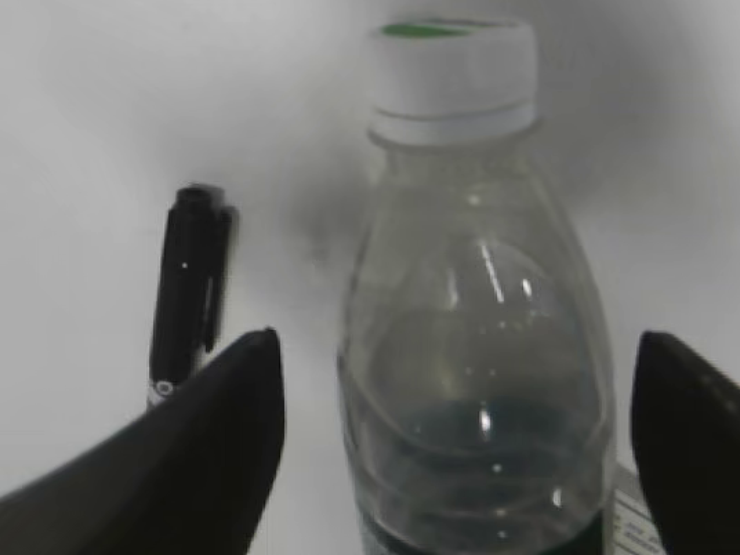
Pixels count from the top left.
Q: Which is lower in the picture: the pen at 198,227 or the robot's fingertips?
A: the robot's fingertips
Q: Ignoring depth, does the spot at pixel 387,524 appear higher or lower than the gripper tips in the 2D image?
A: lower
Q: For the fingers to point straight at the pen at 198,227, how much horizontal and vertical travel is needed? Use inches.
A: left 2.3 inches, then up 0.6 inches
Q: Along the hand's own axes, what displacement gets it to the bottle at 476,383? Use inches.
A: right 0.2 inches, then down 1.0 inches, then forward 1.5 inches
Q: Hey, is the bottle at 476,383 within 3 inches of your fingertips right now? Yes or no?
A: yes
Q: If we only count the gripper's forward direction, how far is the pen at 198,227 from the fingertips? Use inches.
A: 1.7 inches
